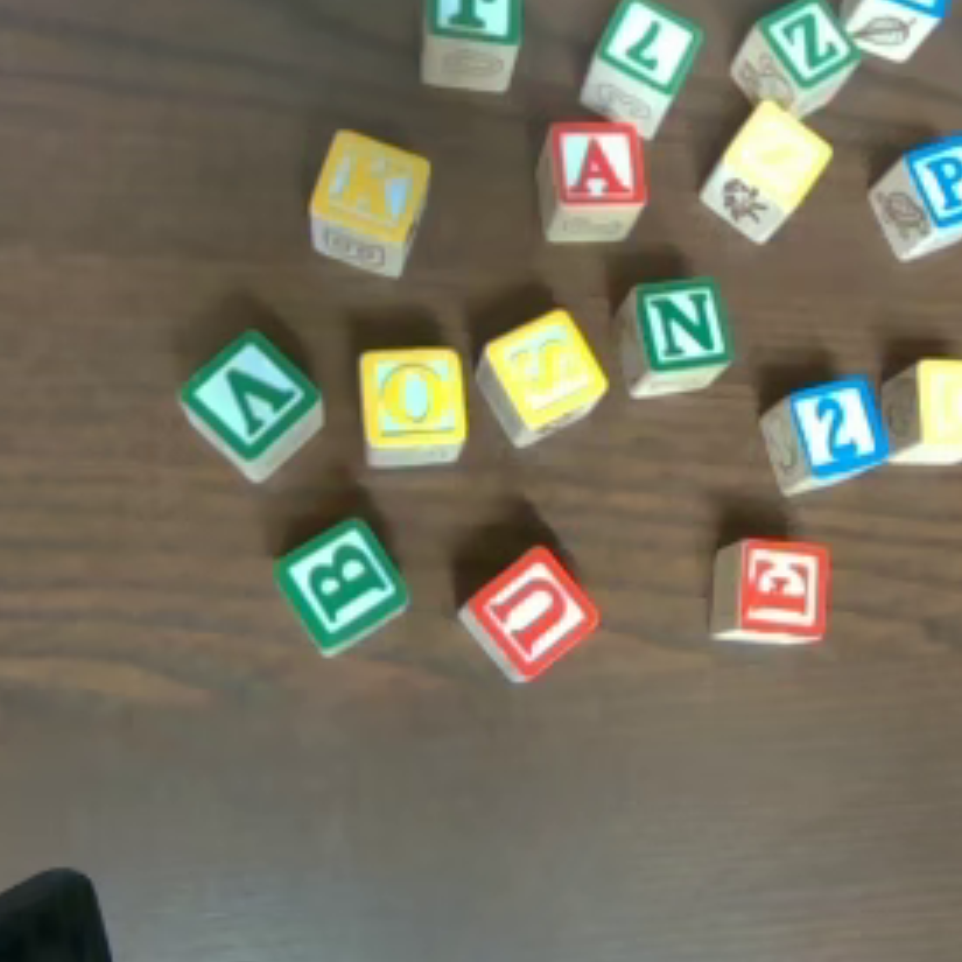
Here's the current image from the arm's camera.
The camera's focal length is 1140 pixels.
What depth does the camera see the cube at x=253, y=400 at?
Close to 33.3 centimetres.
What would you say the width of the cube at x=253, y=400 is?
It measures about 3.4 centimetres.
